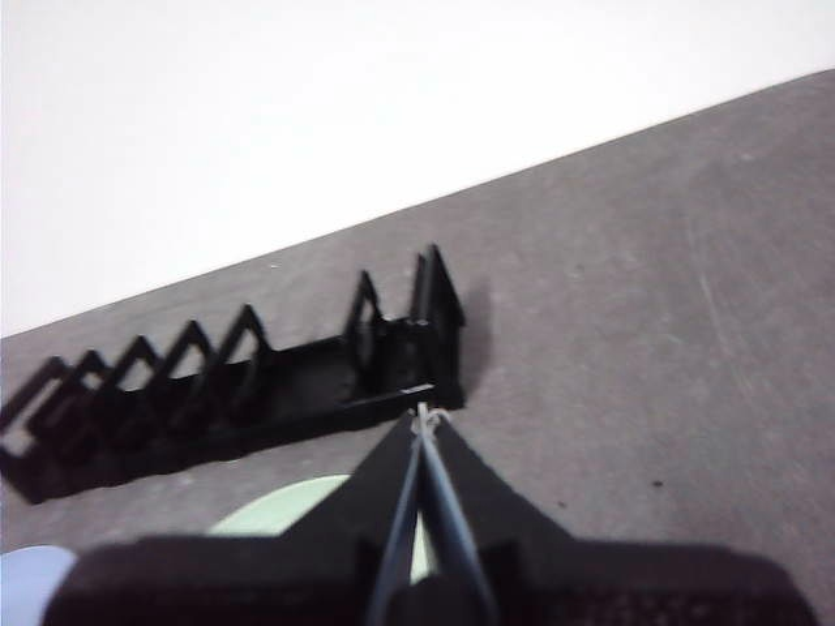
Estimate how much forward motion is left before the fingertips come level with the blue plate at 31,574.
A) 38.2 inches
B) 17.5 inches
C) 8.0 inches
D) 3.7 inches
C
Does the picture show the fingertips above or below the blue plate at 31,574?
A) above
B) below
A
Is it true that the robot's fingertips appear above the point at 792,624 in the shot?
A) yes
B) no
A
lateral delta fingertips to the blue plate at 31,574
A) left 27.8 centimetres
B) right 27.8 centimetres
A
